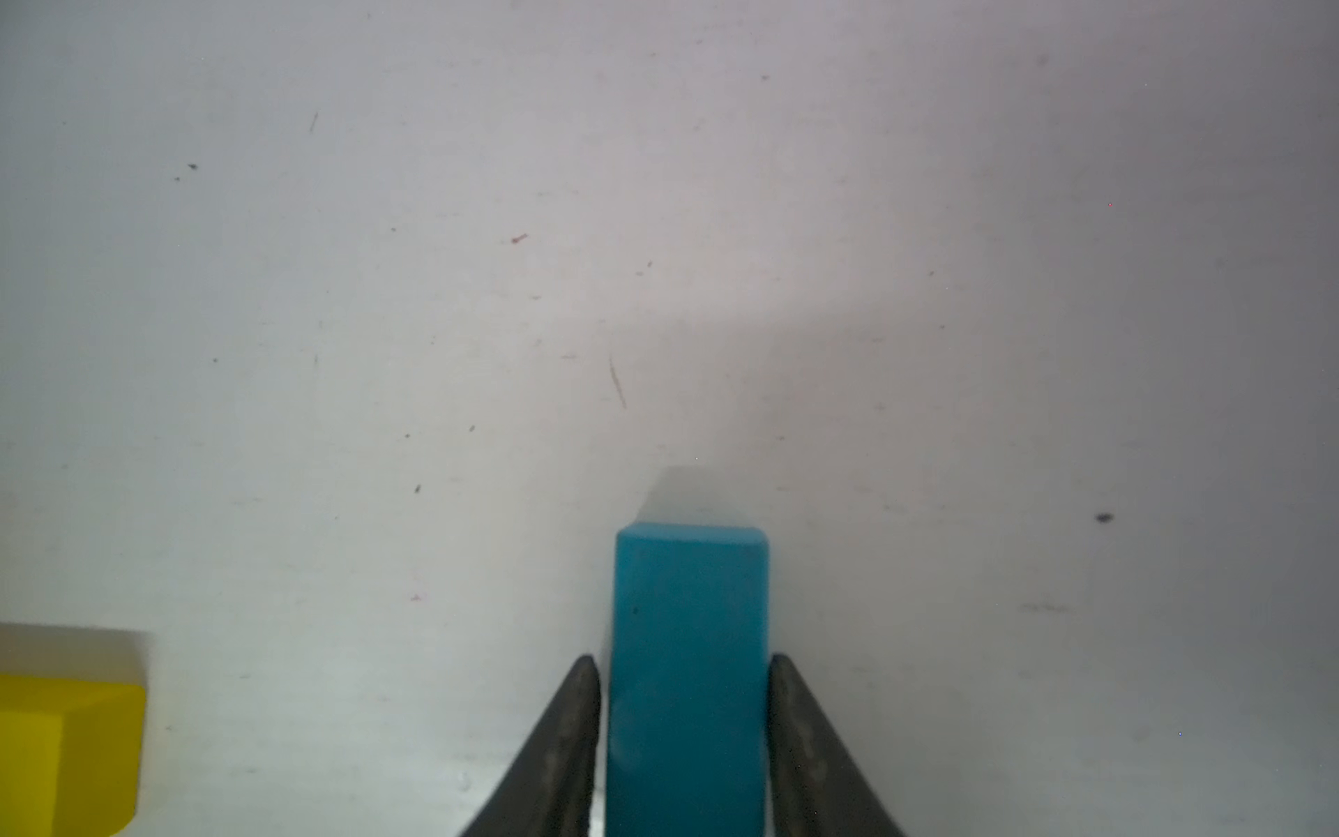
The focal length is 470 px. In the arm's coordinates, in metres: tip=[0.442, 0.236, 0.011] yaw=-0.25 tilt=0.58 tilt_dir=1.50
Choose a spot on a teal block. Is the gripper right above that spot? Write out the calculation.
Teal block: pixel (688, 616)
Going straight down, the gripper lands at: (675, 683)
Error right in the picture ≈ 0.004 m
Error up in the picture ≈ 0.016 m
Picture right, in the arm's axes = (cos(yaw), sin(yaw)) = (cos(-0.25), sin(-0.25)) = (0.969, -0.247)
Picture up, in the arm's axes = (-sin(yaw), cos(yaw)) = (0.247, 0.969)
Move = error right * picture right + error up * picture up = 0.004 * (0.969, -0.247) + 0.016 * (0.247, 0.969) = (0.008, 0.015) m
Goal = tip + move = (0.442, 0.236) + (0.008, 0.015) = (0.450, 0.251) m
Length of the move = sqrt(0.008^2 + 0.015^2) = 0.017 m
Lined up (within 0.02 m)? 0.017 < 0.02, so yes
